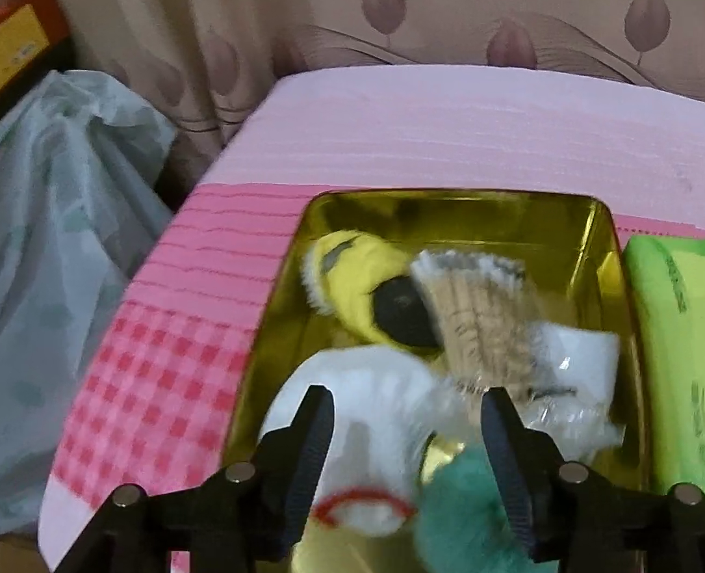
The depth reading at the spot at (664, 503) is 56 millimetres.
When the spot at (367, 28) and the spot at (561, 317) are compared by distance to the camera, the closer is the spot at (561, 317).
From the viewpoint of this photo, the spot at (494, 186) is 273 millimetres away.
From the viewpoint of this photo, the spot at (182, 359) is 253 millimetres away.
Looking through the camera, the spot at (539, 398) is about 155 millimetres away.
